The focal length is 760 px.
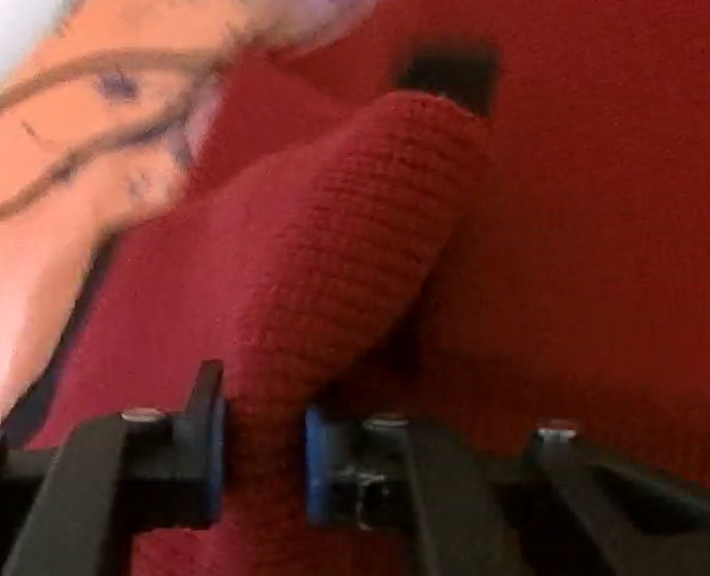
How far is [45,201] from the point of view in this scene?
36.5 cm

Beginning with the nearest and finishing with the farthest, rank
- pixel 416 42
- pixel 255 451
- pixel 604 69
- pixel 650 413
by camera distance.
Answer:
pixel 255 451
pixel 650 413
pixel 604 69
pixel 416 42

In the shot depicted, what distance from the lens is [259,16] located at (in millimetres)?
345

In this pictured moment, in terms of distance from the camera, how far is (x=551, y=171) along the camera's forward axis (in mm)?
218

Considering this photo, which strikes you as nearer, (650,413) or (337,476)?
(337,476)

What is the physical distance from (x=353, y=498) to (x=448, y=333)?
0.113m

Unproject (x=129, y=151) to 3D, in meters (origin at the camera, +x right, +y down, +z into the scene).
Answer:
(-0.106, -0.064, 0.350)

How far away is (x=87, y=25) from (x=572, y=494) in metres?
0.399

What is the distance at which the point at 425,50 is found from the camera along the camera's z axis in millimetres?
261

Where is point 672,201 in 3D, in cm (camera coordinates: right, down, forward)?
(8.6, -2.1, 19.6)

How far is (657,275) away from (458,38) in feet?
0.385

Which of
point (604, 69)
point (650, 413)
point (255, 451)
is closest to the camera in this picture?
point (255, 451)

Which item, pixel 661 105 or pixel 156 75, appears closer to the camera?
pixel 661 105

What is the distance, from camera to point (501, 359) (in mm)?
199

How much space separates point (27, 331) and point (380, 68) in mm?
190

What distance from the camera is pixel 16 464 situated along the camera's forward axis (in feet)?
0.284

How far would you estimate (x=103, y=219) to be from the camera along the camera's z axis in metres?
0.336

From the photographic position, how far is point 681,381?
173mm

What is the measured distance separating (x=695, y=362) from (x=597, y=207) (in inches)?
2.13

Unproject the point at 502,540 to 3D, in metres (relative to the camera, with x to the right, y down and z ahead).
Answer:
(0.015, 0.025, 0.072)

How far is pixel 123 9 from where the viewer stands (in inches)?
15.35

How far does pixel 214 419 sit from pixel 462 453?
37mm
